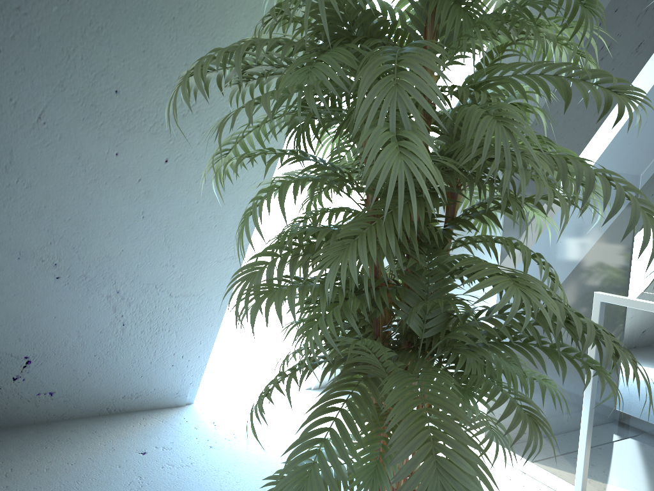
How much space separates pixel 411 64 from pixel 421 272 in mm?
461

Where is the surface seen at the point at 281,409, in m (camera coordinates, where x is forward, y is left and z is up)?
(3.03, 0.24, -0.88)

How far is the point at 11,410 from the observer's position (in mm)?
2537

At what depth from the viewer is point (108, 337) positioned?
2440mm

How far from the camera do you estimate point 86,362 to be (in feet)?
8.19

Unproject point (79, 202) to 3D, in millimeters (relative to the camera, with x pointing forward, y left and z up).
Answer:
(1924, 841, 144)

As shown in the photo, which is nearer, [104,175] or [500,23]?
[500,23]

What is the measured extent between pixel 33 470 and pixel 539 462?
2070 millimetres

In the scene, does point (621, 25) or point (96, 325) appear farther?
point (96, 325)

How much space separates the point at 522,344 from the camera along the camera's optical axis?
1.11 meters

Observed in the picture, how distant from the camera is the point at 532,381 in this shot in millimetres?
1173

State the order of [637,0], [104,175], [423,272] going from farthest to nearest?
[637,0] → [104,175] → [423,272]

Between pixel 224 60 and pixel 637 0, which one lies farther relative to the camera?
pixel 637 0

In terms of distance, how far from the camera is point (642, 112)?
2030 mm

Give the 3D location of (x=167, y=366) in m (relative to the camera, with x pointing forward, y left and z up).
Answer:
(2.73, 0.77, -0.58)

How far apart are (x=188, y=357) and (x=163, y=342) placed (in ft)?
0.63

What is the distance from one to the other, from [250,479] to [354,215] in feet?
4.82

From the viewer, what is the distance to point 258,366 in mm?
3569

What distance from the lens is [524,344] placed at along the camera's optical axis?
43.5 inches

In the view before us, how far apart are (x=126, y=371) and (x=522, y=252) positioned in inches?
81.7

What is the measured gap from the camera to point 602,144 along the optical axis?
2166 mm

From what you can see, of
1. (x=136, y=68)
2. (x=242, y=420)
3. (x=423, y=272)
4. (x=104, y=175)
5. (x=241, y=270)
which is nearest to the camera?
(x=241, y=270)

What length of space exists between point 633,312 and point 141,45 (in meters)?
1.89
